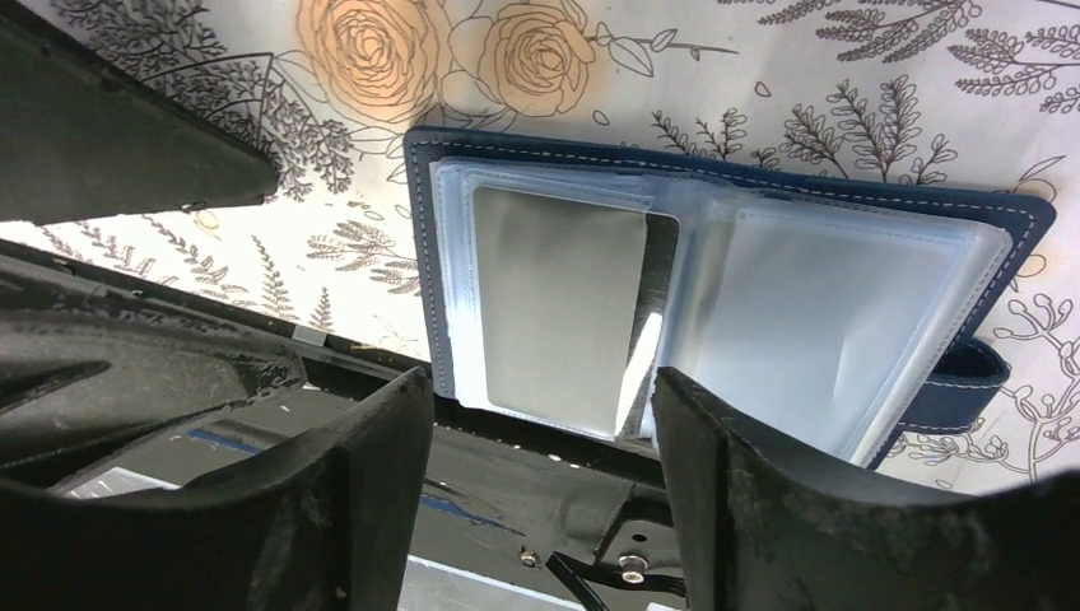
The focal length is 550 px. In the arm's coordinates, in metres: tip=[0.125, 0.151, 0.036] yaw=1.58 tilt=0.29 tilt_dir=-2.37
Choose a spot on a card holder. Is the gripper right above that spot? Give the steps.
Card holder: at (620, 260)
Where the gripper would land: (557, 329)
Error right in the image ≈ 0.017 m
Error up in the image ≈ 0.026 m
Image right, in the arm's axes = (cos(yaw), sin(yaw)) = (cos(1.58), sin(1.58)) = (-0.009, 1.000)
Image up, in the arm's axes = (-sin(yaw), cos(yaw)) = (-1.000, -0.009)
Move = error right * image right + error up * image up = 0.017 * (-0.009, 1.000) + 0.026 * (-1.000, -0.009) = (-0.026, 0.017) m
New position = tip + move = (0.125, 0.151) + (-0.026, 0.017) = (0.099, 0.168) m
Length of the move = sqrt((-0.026)^2 + 0.017^2) = 0.031 m
Lined up (within 0.02 m)? 0.031 >= 0.02, so no
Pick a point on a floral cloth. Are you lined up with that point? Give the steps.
Floral cloth: at (916, 92)
Where the gripper would land: (557, 329)
Error right in the image ≈ 0.078 m
Error up in the image ≈ 0.069 m
Image right, in the arm's axes = (cos(yaw), sin(yaw)) = (cos(1.58), sin(1.58)) = (-0.009, 1.000)
Image up, in the arm's axes = (-sin(yaw), cos(yaw)) = (-1.000, -0.009)
Move = error right * image right + error up * image up = 0.078 * (-0.009, 1.000) + 0.069 * (-1.000, -0.009) = (-0.070, 0.077) m
New position = tip + move = (0.125, 0.151) + (-0.070, 0.077) = (0.055, 0.228) m
Length of the move = sqrt((-0.070)^2 + 0.077^2) = 0.104 m
Lined up (within 0.02 m)? 0.104 >= 0.02, so no
